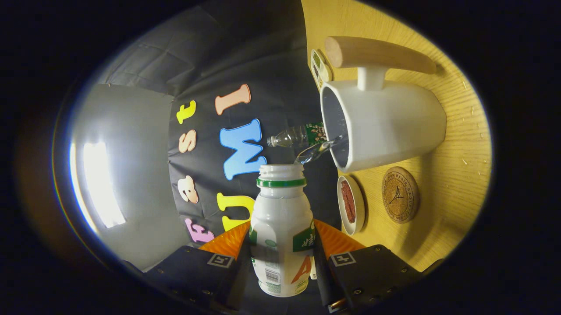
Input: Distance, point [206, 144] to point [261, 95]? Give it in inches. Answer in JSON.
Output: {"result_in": 20.8}
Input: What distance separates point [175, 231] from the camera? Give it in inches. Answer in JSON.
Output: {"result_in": 39.6}
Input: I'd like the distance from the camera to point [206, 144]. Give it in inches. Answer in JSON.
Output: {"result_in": 35.0}
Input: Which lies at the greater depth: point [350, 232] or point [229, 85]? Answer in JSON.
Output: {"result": "point [229, 85]"}
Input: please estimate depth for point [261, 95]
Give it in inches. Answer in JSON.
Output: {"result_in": 31.7}
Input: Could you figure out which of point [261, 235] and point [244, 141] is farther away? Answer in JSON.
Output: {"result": "point [244, 141]"}
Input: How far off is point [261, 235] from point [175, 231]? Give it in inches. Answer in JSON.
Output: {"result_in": 64.8}
